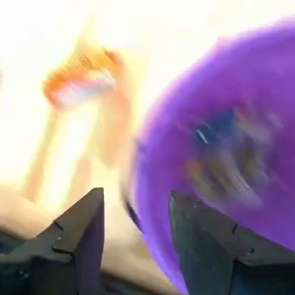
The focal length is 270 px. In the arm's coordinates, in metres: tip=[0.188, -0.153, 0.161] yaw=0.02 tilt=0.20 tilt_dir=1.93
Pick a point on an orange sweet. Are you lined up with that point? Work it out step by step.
Orange sweet: at (81, 77)
Where the gripper would land: (136, 178)
Error right in the image ≈ -0.051 m
Error up in the image ≈ 0.067 m
Image right, in the arm's axes = (cos(yaw), sin(yaw)) = (cos(0.02), sin(0.02)) = (1.000, 0.020)
Image up, in the arm's axes = (-sin(yaw), cos(yaw)) = (-0.020, 1.000)
Move = error right × image right + error up × image up = -0.051 × (1.000, 0.020) + 0.067 × (-0.020, 1.000) = (-0.052, 0.066) m
New position = tip + move = (0.188, -0.153) + (-0.052, 0.066) = (0.136, -0.087) m
Distance to move = √((-0.052)² + 0.066²) = 0.084 m
Lined up (within 0.02 m)? 0.084 ≥ 0.02, so no
